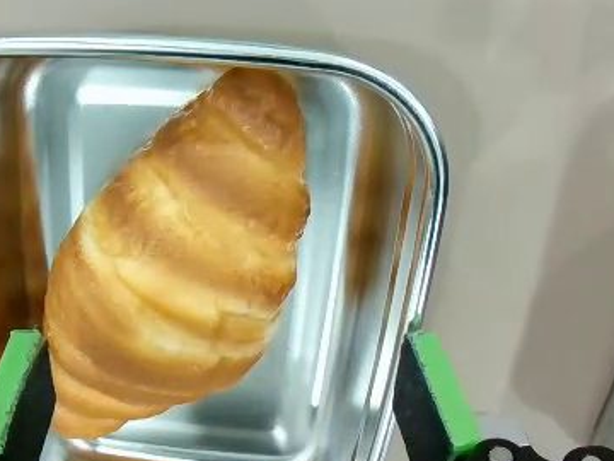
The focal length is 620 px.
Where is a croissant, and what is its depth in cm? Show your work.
Position in the image: (181, 245)
Endpoints: (103, 188), (266, 346)
Size in pixels = √((266 − 103)² + (346 − 188)²) = 227 px
Actual size ≈ 6.2 cm
Depth = focal length × actual size ÷ size in pixels = 620 × 6.2 ÷ 227 = 16.9 cm
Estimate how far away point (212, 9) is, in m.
0.175
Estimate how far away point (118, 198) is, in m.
0.162
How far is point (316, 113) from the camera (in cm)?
18.2
